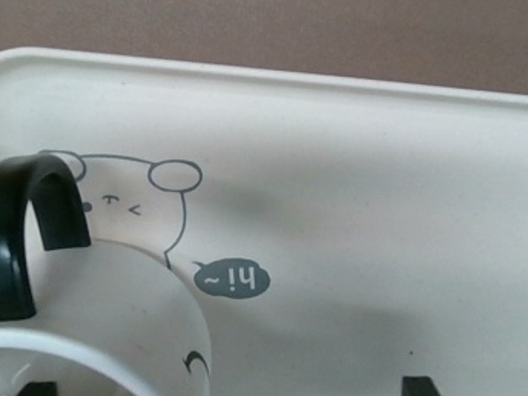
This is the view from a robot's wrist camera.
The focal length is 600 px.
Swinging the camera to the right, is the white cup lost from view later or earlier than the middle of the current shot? earlier
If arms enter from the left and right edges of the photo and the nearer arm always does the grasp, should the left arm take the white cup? yes
